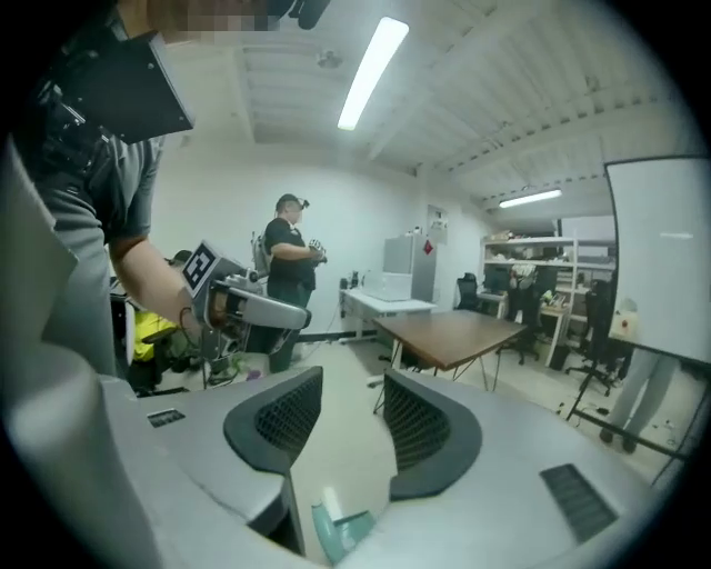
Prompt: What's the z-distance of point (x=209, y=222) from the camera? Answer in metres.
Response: The depth is 2.33 m.

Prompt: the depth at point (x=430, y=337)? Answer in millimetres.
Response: Around 1047 mm.

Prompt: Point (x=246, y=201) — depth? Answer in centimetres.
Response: 251 cm, roughly.

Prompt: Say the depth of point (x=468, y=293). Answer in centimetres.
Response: The camera is 375 cm from point (x=468, y=293).

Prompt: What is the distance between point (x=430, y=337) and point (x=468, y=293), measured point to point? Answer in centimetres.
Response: About 362 cm.

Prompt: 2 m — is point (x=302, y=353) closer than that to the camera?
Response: no

